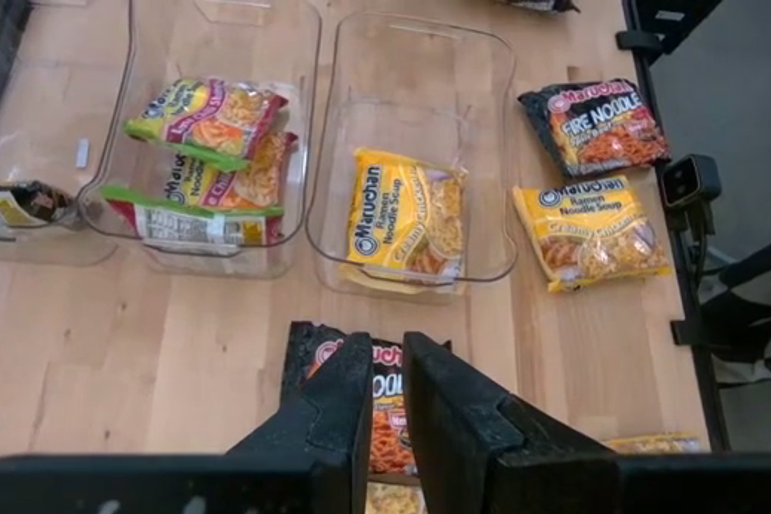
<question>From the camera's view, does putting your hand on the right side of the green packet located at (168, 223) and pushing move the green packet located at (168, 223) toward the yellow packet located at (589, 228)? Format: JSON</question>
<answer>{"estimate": "no"}</answer>
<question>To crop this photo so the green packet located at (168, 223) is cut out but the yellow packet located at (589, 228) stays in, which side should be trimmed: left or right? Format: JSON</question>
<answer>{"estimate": "left"}</answer>
